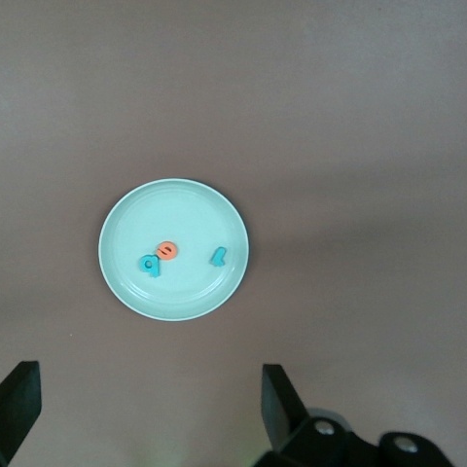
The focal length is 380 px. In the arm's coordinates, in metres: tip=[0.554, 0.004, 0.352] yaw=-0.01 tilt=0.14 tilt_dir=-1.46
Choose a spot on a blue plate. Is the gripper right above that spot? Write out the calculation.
Blue plate: at (180, 211)
Where the gripper would land: (164, 213)
Error right in the image ~ 0.022 m
Error up in the image ~ 0.002 m
Image right, in the arm's axes = (cos(yaw), sin(yaw)) = (cos(-0.01), sin(-0.01)) = (1.000, -0.010)
Image up, in the arm's axes = (-sin(yaw), cos(yaw)) = (0.010, 1.000)
Move = error right * image right + error up * image up = 0.022 * (1.000, -0.010) + 0.002 * (0.010, 1.000) = (0.022, 0.002) m
New position = tip + move = (0.554, 0.004) + (0.022, 0.002) = (0.576, 0.006) m
Length of the move = sqrt(0.022**2 + 0.002**2) = 0.022 m
Lined up (within 0.02 m)? 0.022 >= 0.02, so no
